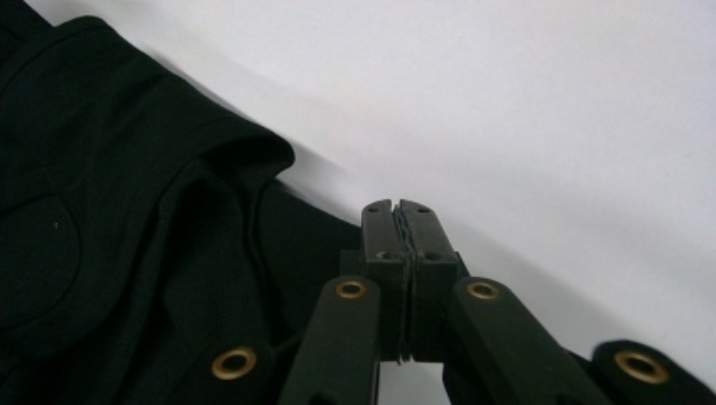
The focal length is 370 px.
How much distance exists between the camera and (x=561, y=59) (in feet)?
0.688

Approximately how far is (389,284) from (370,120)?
0.149 meters

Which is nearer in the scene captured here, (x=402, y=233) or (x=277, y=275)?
(x=402, y=233)

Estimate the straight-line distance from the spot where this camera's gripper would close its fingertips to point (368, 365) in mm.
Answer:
62

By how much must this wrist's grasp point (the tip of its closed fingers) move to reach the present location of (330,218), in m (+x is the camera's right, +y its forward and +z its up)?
(-0.022, 0.064, -0.001)

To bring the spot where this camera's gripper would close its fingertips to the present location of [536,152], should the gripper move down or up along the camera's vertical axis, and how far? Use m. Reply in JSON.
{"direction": "up", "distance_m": 0.032}

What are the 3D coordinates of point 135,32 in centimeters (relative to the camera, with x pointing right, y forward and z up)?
(-18.7, 30.7, 14.3)

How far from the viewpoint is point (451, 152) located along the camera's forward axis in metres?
0.193

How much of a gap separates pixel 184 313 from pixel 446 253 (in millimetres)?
136

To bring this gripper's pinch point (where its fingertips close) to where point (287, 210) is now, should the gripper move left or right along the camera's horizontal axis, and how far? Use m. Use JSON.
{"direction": "left", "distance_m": 0.043}

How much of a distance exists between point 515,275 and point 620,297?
0.129 ft

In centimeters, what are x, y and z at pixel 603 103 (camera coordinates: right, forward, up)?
(12.9, 19.1, 5.2)

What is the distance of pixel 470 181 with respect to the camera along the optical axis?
0.600 ft

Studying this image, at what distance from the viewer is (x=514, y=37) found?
0.739ft

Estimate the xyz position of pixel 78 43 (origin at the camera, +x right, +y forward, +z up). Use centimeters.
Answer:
(-18.2, 23.7, 10.4)

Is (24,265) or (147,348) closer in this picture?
(147,348)

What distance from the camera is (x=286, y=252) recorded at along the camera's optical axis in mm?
173

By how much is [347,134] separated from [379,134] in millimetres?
19

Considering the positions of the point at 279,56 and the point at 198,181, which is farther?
the point at 279,56

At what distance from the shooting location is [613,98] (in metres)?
0.191

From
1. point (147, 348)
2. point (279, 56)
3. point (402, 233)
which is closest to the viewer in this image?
point (402, 233)

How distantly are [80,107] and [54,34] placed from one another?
0.191 feet

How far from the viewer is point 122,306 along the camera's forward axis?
181 millimetres

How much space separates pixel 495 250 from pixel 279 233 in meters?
0.100

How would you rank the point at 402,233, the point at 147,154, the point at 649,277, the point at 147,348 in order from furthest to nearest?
the point at 147,154, the point at 147,348, the point at 649,277, the point at 402,233

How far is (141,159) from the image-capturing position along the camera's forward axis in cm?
19.7

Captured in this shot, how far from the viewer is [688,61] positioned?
0.637ft
